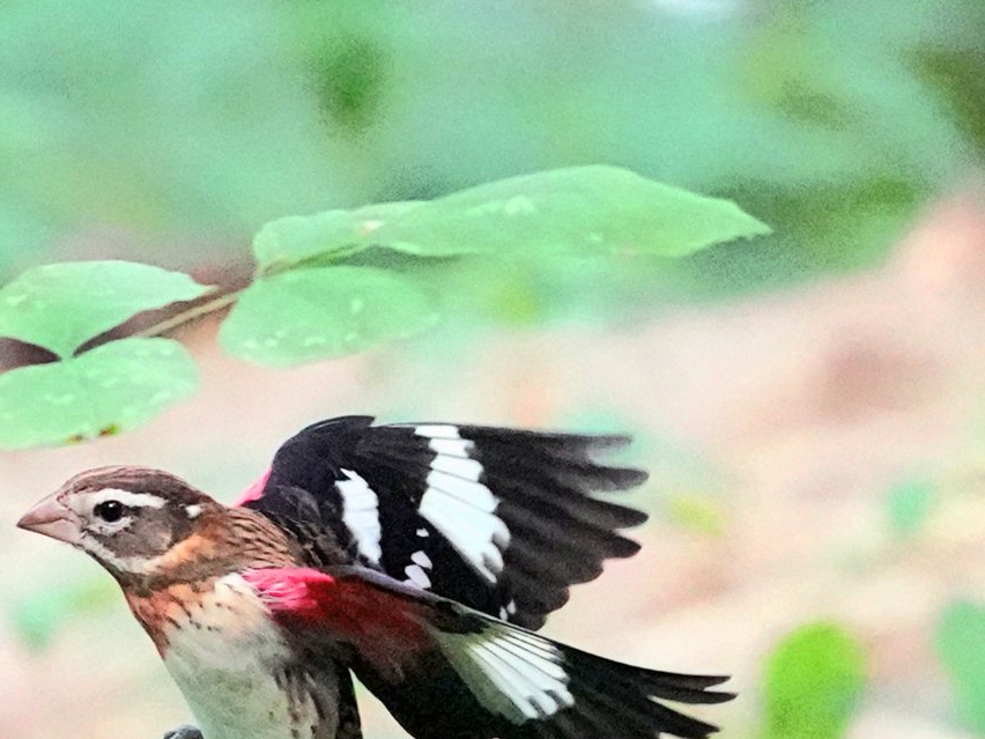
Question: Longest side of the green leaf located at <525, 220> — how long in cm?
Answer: roughly 9.0 cm

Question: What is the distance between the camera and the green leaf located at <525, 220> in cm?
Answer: roughly 47.2 cm

